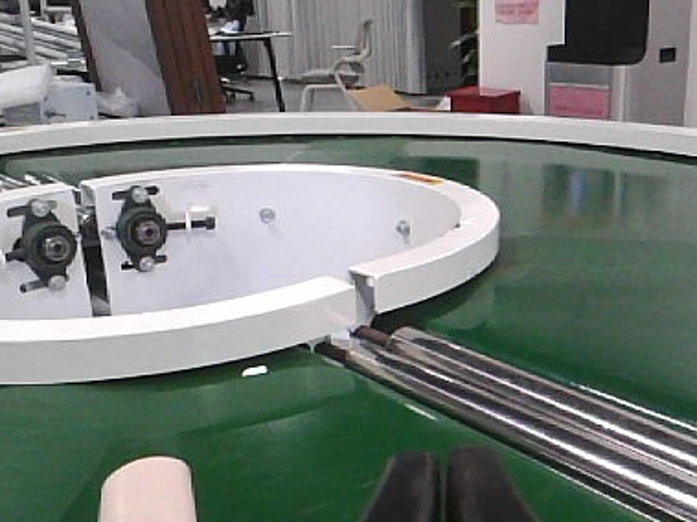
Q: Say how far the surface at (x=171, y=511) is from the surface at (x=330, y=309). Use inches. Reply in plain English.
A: The real-world distance between the surface at (x=171, y=511) and the surface at (x=330, y=309) is approximately 12.7 in.
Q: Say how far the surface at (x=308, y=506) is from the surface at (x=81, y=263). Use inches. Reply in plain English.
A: The real-world distance between the surface at (x=308, y=506) and the surface at (x=81, y=263) is approximately 27.5 in.
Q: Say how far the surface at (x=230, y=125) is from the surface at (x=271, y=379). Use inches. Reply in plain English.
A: The real-world distance between the surface at (x=230, y=125) and the surface at (x=271, y=379) is approximately 46.2 in.
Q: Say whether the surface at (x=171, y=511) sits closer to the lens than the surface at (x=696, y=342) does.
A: Yes.
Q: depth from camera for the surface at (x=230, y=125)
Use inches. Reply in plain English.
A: The depth of the surface at (x=230, y=125) is 68.9 in.
